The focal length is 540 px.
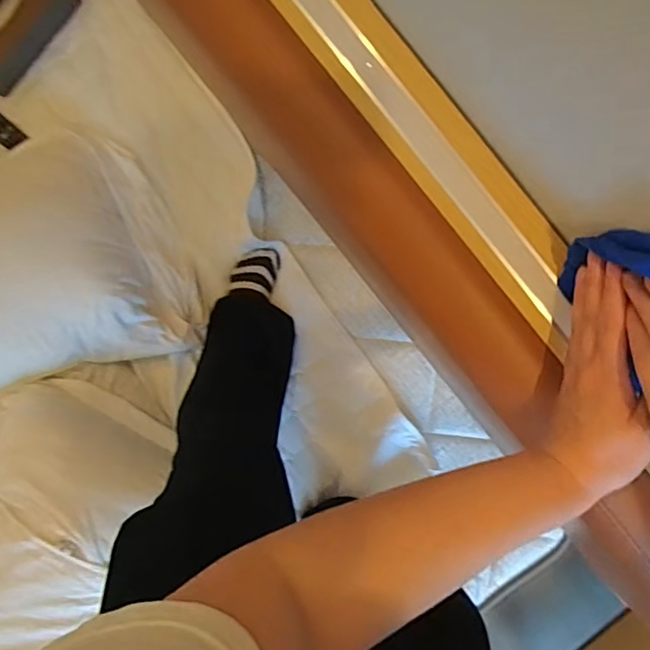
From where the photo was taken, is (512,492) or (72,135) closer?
(512,492)

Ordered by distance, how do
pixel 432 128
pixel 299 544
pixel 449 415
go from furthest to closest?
pixel 449 415
pixel 432 128
pixel 299 544

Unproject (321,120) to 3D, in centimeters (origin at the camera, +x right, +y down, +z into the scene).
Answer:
(-0.2, -17.3, 45.6)

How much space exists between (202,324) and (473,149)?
80.7cm

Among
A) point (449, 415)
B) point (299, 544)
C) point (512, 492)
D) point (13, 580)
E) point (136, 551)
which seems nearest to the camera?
point (299, 544)

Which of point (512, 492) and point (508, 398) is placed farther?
point (508, 398)

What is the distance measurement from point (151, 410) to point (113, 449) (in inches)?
4.88

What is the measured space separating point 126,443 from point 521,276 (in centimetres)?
81.0

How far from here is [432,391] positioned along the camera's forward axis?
108.0 centimetres

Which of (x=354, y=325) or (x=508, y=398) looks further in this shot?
(x=354, y=325)

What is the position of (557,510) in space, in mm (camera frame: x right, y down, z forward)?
(151, 120, 339)

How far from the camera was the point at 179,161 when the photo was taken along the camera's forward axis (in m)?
1.101

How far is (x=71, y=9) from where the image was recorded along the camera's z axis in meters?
1.100

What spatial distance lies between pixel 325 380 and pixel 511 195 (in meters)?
0.730

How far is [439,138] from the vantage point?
1.400 feet

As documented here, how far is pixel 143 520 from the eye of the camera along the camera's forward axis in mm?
599

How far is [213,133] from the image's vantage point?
1.091 metres

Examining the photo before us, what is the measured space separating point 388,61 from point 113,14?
0.884 m

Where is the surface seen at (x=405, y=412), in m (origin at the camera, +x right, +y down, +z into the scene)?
(0.164, 0.176, 1.076)

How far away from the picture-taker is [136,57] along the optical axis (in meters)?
1.076

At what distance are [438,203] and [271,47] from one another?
0.621 feet

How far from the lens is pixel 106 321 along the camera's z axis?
1.043 metres

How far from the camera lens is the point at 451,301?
0.445 meters
